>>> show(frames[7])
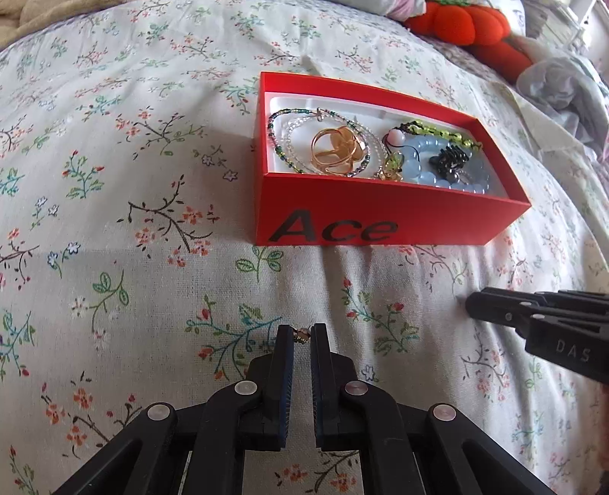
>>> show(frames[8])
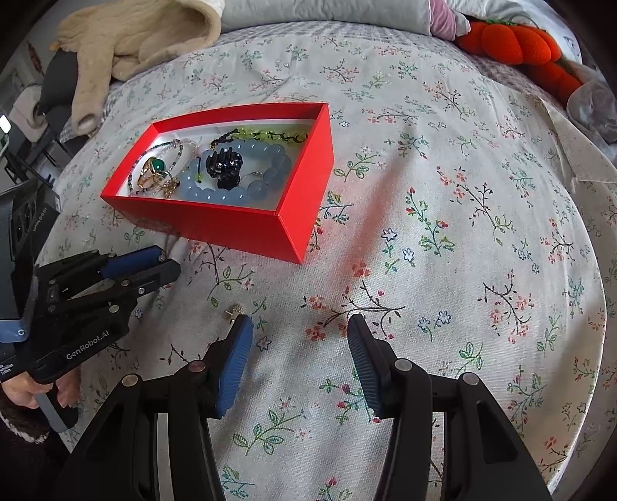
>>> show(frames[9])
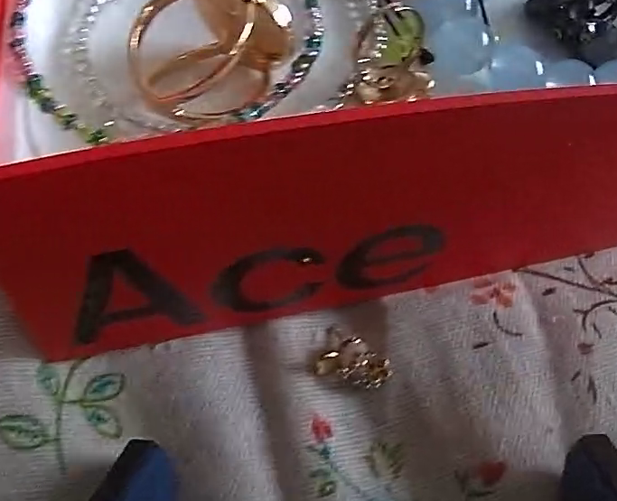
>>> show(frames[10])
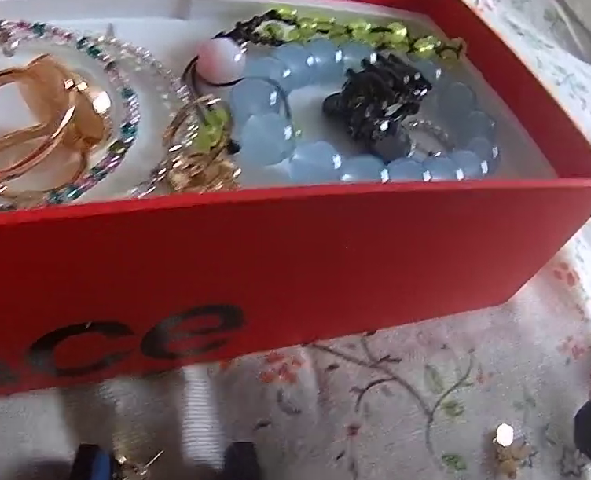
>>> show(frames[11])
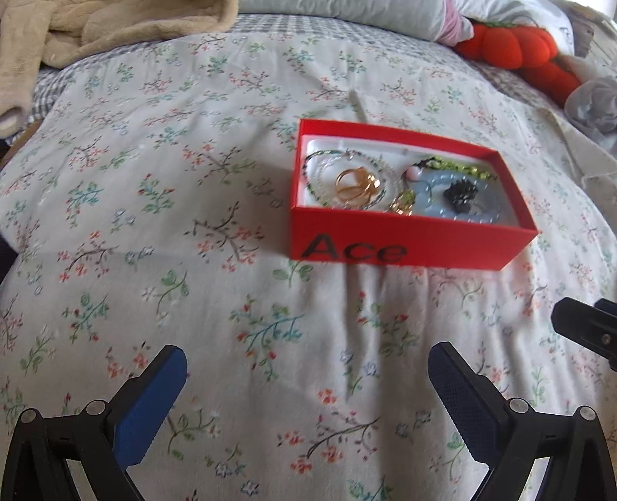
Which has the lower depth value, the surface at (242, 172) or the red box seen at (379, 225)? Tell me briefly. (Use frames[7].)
Should be the red box seen at (379, 225).
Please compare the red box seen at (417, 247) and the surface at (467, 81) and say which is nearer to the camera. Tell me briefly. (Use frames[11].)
The red box seen at (417, 247).
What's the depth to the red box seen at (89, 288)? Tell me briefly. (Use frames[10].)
Depth: 8.8 cm.
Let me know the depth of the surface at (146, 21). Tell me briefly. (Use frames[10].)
I'd estimate 14.3 cm.
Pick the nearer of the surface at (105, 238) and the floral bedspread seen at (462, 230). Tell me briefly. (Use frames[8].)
Should be the floral bedspread seen at (462, 230).
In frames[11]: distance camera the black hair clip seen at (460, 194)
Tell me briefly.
Around 18.0 cm.
